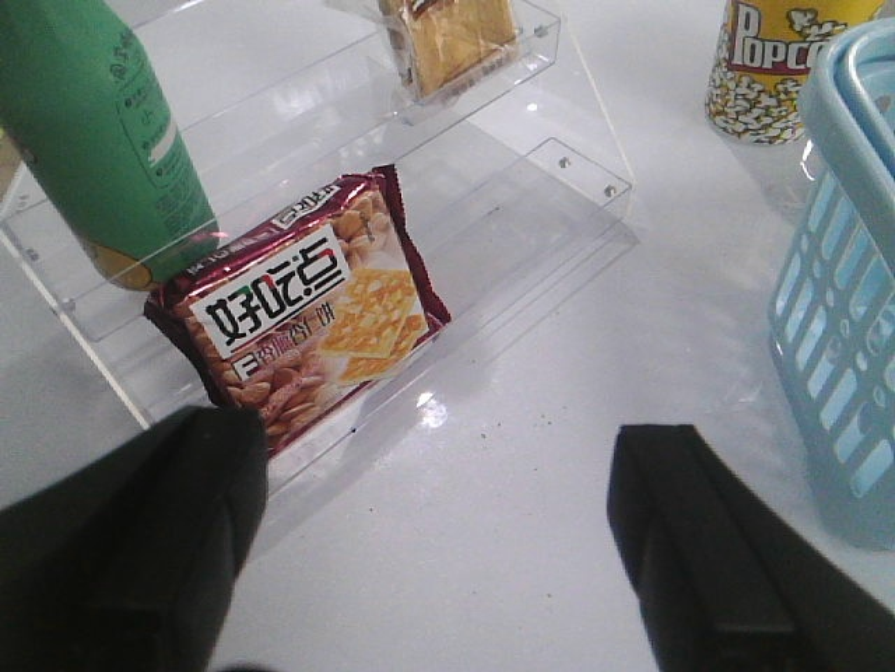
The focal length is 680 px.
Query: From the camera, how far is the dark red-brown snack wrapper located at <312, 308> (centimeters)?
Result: 36.1 centimeters
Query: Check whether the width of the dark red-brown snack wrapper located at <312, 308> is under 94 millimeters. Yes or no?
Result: No
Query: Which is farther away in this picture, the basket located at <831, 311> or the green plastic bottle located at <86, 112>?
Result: The basket
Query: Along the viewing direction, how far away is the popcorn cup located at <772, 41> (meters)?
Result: 0.484 meters
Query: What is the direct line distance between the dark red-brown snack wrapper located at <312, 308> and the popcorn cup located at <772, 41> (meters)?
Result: 0.373 meters
